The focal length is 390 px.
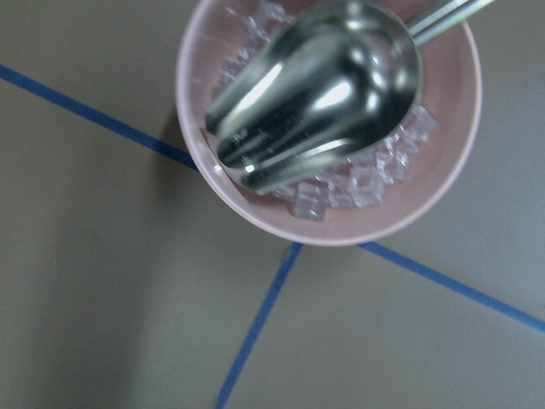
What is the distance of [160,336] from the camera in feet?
1.104

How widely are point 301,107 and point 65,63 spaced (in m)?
0.197

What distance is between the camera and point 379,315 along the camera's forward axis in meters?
0.365

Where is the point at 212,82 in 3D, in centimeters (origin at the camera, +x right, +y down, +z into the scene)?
(-4.2, -8.3, 27.1)

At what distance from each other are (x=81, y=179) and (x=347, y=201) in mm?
210

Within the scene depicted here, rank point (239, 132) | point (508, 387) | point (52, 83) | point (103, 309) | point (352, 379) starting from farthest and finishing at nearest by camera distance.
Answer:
point (508, 387), point (352, 379), point (103, 309), point (52, 83), point (239, 132)

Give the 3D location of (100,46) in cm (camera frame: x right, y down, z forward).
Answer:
(-13.6, -12.3, 30.9)

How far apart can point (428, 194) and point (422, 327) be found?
16.7 centimetres

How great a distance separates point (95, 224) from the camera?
32.0 cm

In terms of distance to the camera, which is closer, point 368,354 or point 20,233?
point 20,233

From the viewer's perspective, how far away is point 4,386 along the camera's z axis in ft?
1.052

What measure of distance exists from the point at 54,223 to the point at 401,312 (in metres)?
0.312

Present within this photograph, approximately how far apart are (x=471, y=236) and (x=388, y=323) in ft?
0.373

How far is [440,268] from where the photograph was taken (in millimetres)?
371

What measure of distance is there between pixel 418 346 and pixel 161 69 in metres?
0.339

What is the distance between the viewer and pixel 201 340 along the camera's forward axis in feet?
1.123

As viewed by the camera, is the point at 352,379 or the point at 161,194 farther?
the point at 352,379

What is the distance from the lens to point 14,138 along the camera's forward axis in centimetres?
30.5

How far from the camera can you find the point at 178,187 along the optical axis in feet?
1.074

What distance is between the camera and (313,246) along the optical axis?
1.148ft

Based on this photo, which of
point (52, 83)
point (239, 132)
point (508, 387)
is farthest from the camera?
point (508, 387)

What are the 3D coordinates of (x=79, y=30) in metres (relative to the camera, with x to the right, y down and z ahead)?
(-0.151, -0.135, 0.306)

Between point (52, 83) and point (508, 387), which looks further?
point (508, 387)
